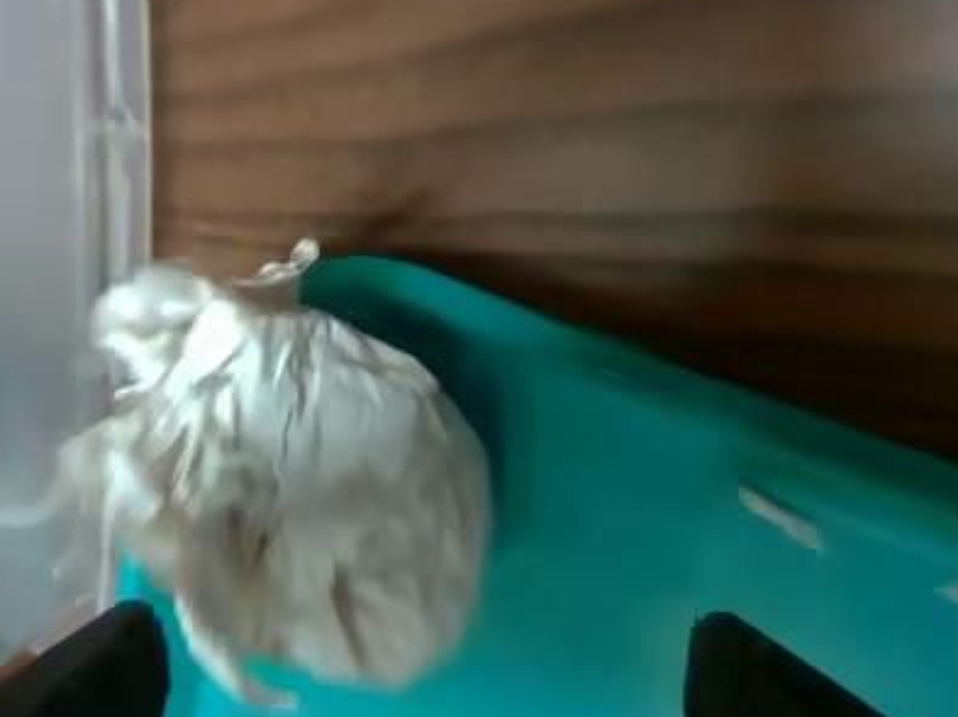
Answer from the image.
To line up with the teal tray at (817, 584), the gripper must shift right.
